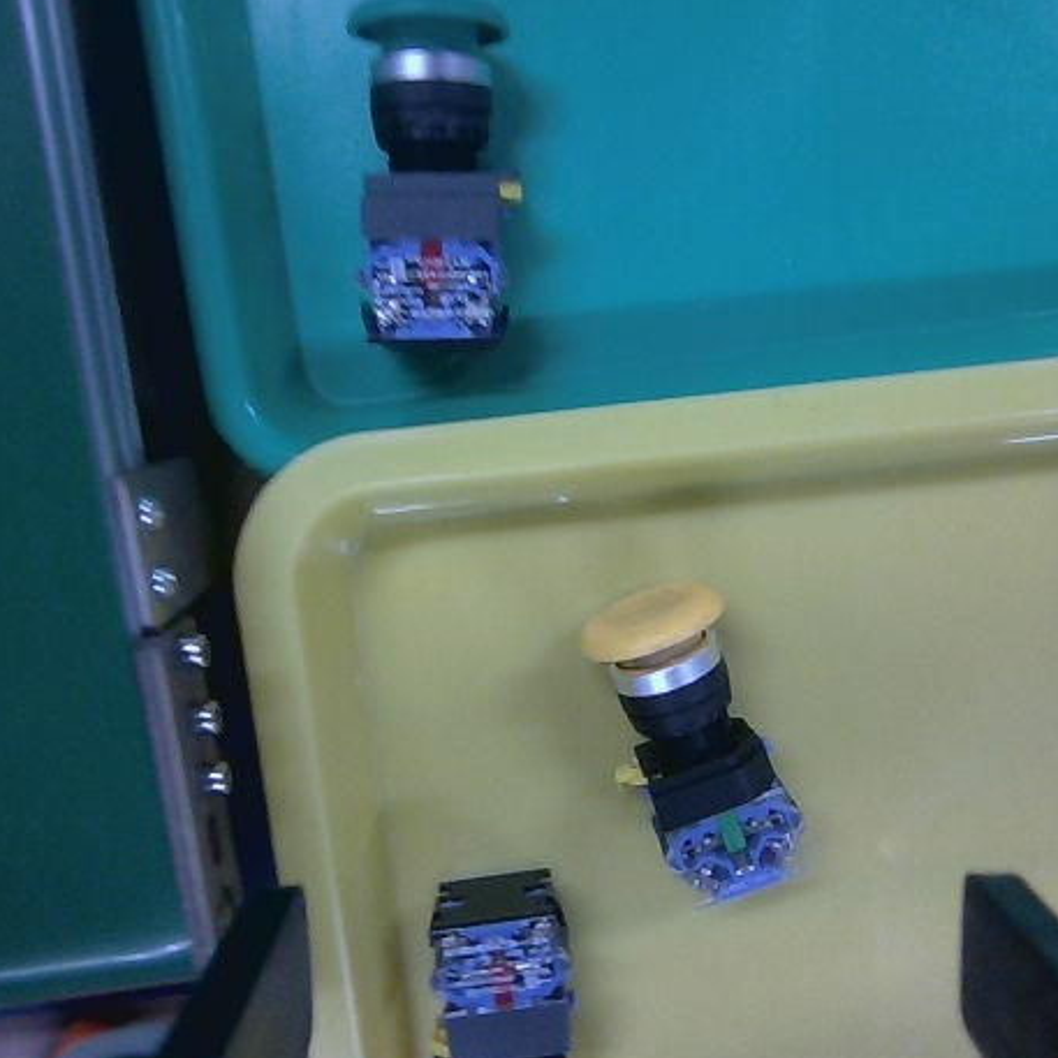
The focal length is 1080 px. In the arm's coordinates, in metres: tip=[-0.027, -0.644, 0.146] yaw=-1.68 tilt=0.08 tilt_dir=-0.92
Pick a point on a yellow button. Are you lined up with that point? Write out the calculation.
Yellow button: at (665, 616)
Where the gripper would land: (563, 700)
Offset right in the picture: about 0.025 m
Offset up in the picture: about 0.026 m
Picture right, in the arm's axes = (cos(yaw), sin(yaw)) = (cos(-1.68), sin(-1.68)) = (-0.109, -0.994)
Picture up, in the arm's axes = (-sin(yaw), cos(yaw)) = (0.994, -0.109)
Move = offset right * picture right + offset up * picture up = 0.025 * (-0.109, -0.994) + 0.026 * (0.994, -0.109) = (0.023, -0.028) m
Goal = tip + move = (-0.027, -0.644) + (0.023, -0.028) = (-0.004, -0.672) m
Distance to move = sqrt(0.023^2 + (-0.028)^2) = 0.036 m
Lined up (within 0.02 m)? 0.036 >= 0.02, so no
